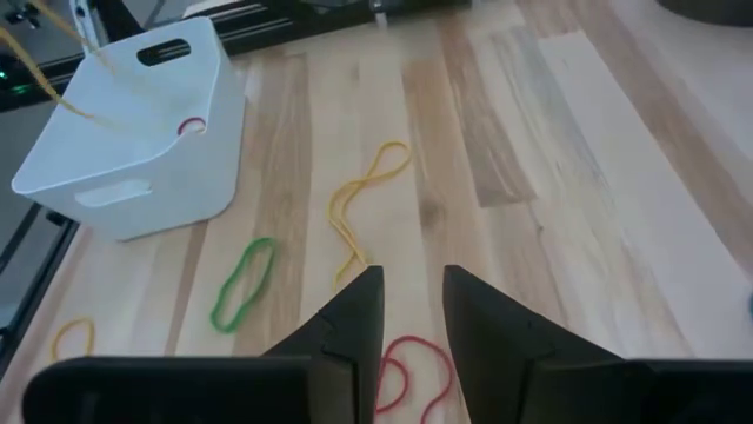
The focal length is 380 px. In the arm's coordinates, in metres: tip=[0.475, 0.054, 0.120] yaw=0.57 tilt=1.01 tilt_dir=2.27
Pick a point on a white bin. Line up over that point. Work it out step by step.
White bin: at (139, 180)
Spot straight below the gripper: (444, 387)
Offset right in the image ≈ -0.206 m
Offset up in the image ≈ 0.136 m
Image right, in the arm's axes = (cos(yaw), sin(yaw)) = (cos(0.57), sin(0.57)) = (0.842, 0.540)
Image up, in the arm's axes = (-sin(yaw), cos(yaw)) = (-0.540, 0.842)
Move = offset right * image right + offset up * image up = -0.206 * (0.842, 0.540) + 0.136 * (-0.540, 0.842) = (-0.247, 0.003) m
Target = tip + move = (0.475, 0.054) + (-0.247, 0.003) = (0.228, 0.057) m
Length of the move = sqrt((-0.247)^2 + 0.003^2) = 0.247 m
Already lined up (within 0.02 m)? 0.247 >= 0.02, so no
